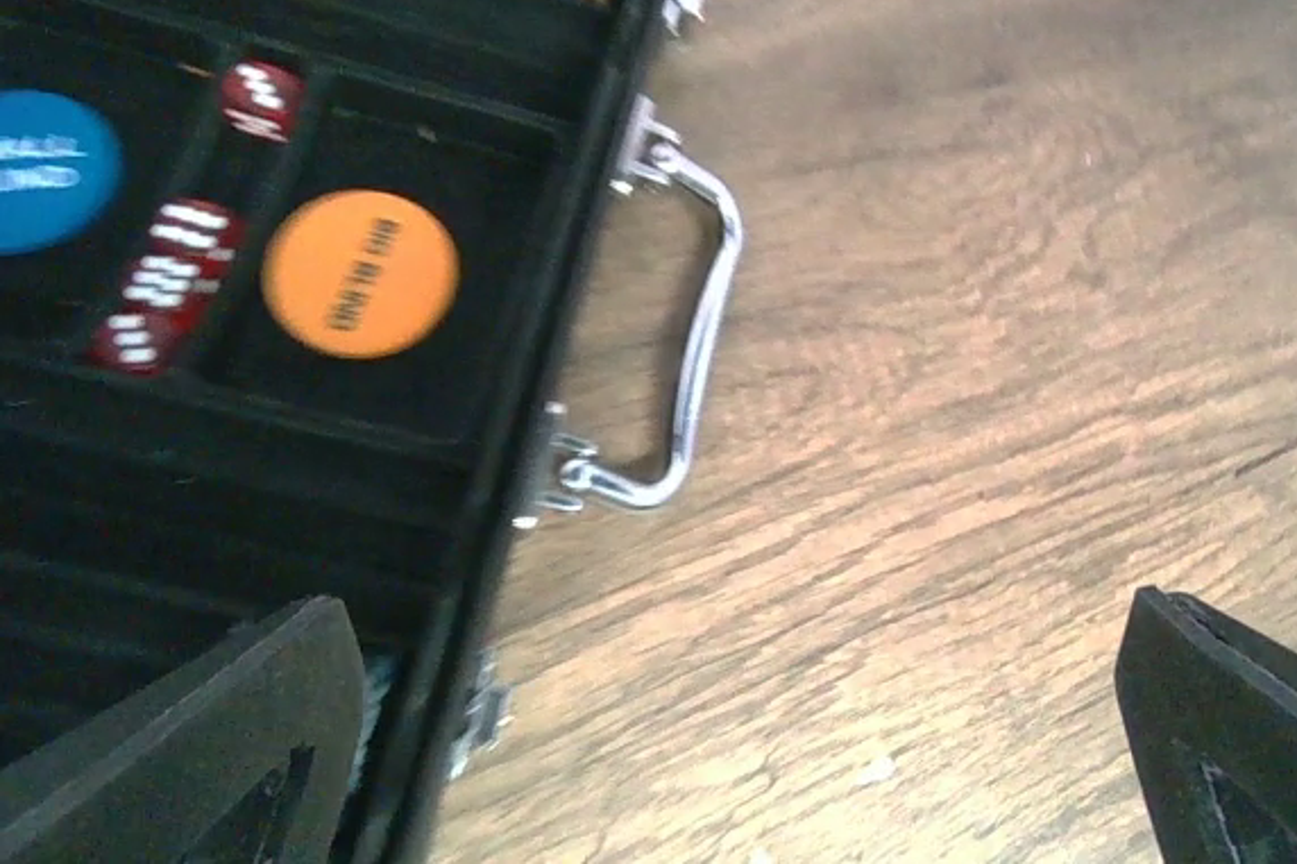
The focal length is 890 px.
In this image, the depth of the orange disc seen at 359,268 is roughly 24 centimeters.
The orange disc seen at 359,268 measures 5 centimeters across.
The z-distance from the camera to the case handle is 26 centimeters.
The distance from the camera to the blue disc seen at 57,148 comes out to 24 centimeters.
